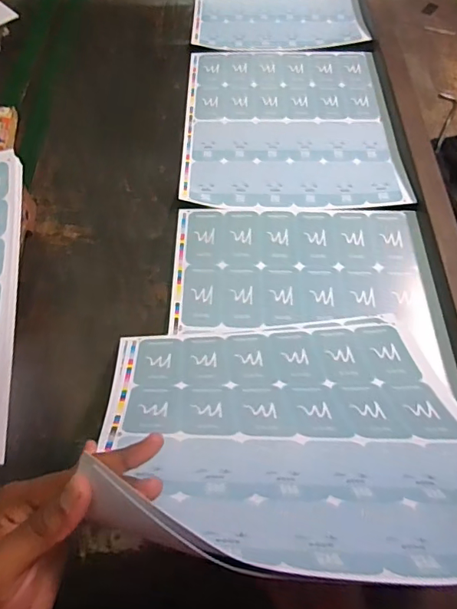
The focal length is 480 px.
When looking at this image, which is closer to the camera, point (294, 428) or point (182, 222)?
point (294, 428)

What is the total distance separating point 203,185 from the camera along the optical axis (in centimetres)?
75.1

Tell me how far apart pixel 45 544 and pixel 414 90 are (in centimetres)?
86.1

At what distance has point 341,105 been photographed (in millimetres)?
829

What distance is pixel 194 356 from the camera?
0.606m

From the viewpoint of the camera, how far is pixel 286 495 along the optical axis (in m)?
0.384

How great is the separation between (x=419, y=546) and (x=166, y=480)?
0.567 feet

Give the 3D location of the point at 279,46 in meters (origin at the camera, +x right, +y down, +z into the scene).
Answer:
(0.103, -0.528, 0.906)

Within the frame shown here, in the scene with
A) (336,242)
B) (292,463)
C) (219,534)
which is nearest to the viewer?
(219,534)

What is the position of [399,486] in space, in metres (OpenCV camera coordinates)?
(0.129, 0.132, 0.409)

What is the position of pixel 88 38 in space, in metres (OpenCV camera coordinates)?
(-0.285, -0.541, 0.882)

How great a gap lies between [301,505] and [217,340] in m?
0.288

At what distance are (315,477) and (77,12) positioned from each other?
987 mm

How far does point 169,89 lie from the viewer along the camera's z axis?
33.44 inches

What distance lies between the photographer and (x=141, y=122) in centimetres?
80.8

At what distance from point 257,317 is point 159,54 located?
23.12 inches

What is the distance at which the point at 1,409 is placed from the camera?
46.2cm

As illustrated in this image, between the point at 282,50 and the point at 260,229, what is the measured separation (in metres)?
0.440

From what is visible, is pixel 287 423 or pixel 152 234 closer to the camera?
pixel 287 423

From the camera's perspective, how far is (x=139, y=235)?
718mm

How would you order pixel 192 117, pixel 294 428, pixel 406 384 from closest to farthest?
pixel 294 428 → pixel 406 384 → pixel 192 117

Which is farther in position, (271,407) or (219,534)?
(271,407)

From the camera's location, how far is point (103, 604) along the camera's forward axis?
585 millimetres
